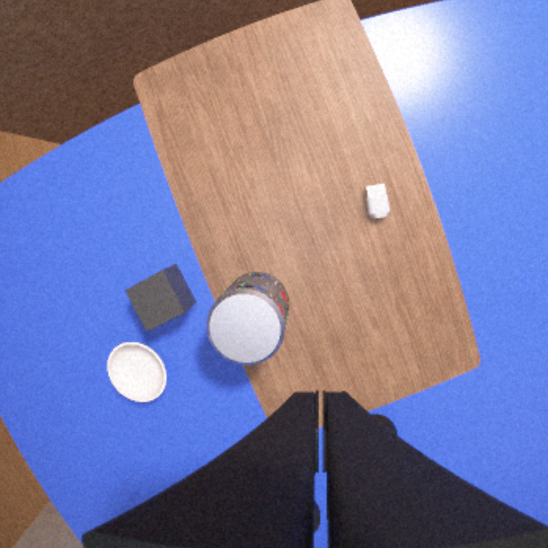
(1) teleop check: sideways distance from claw to the plug at (377, 201)? In mm, please. No need to be exact. Say it as you would aloud.
Solution: right: sixty-five millimetres
(2) Give the horizontal offset in the image from the fingertips to the can at (248, 319). In mm, please. No need to be exact. Say it as you would aloud.
Solution: left: sixty-three millimetres
(3) aligned with the point at (242, 313) within 30 millimetres? Return a boolean.
Solution: false
(4) Estimate how much forward motion is left before the fingertips draw even with the plug at (377, 201). In mm, please. No need to be exact. Say it as you would aloud.
Solution: three hundred fifty-four millimetres
(5) What is the two-direction offset between the gripper axis and the point at (476, 138)? In mm, please. No need to be exact. Say it as you would aloud.
Solution: right: one hundred ninety millimetres, up: one hundred thirty-one millimetres
(6) Is the gripper more to the left than the cube at (160, 297) is? Return a boolean.
Solution: false
(7) How far to the side of the end effector does the point at (226, 376) lie? In mm, please. No need to be exact. Say it as you would aloud.
Solution: left: one hundred twelve millimetres
